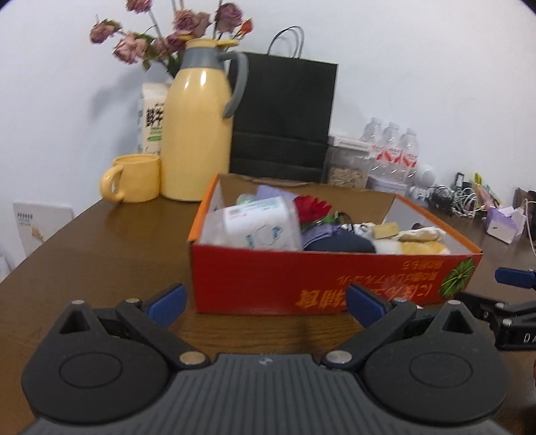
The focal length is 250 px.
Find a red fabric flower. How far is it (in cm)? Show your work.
Pixel: (313, 207)
Endpoints: (309, 196), (317, 221)
Span in the image = sqrt((317 - 309)^2 + (221 - 196)^2) = 26 px
Actual span: about 2.9 cm
Distance = focal length * actual span / span in the image = 250 * 2.9 / 26 = 27.9 cm
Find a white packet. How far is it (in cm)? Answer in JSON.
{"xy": [258, 222], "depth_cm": 22.1}
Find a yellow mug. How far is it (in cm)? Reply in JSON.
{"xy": [134, 182], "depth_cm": 40.0}
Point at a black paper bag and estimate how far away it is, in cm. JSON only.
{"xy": [285, 116], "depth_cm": 53.6}
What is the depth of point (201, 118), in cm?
39.5
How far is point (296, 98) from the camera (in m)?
0.519
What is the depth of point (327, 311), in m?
0.214
